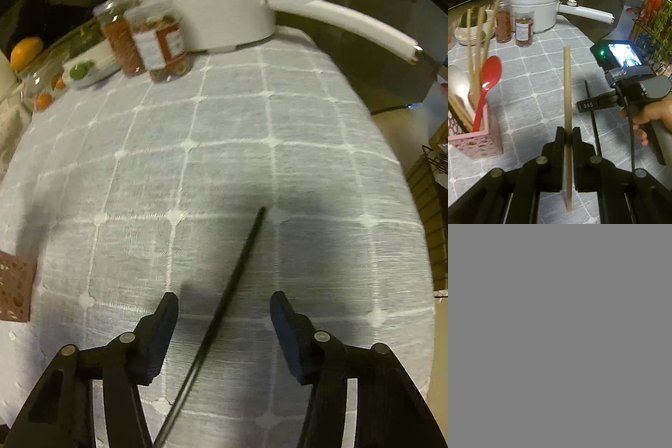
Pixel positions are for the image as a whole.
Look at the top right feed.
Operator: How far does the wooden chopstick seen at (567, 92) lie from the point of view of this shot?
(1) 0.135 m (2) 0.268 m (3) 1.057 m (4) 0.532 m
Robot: (1)
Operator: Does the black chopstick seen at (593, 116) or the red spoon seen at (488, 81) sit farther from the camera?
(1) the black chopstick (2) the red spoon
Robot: (1)
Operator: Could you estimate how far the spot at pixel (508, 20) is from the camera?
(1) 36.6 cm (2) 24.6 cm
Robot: (1)
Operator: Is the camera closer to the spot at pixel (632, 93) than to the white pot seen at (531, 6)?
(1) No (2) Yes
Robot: (2)
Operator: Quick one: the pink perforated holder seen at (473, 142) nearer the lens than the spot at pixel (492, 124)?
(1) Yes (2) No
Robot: (1)
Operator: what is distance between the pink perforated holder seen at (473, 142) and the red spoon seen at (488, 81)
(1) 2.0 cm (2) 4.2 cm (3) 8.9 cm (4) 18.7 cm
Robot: (3)
